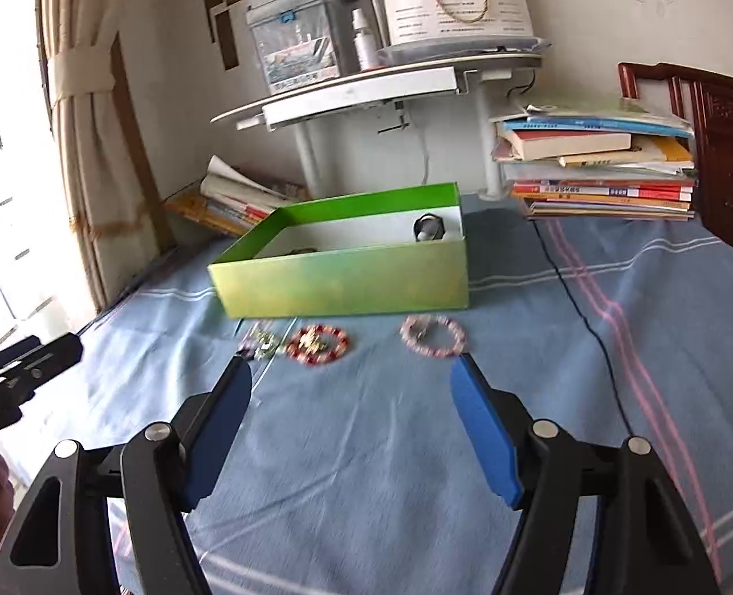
Input: Tell me the distance from the viewpoint to the curtain at 85,88. (Unit: millimetres)
Output: 358
Input: The surface at 552,176 closer than the surface at 365,411?
Output: No
Input: How much distance separates the camera from the surface at 418,436, in millimetres?
Output: 218
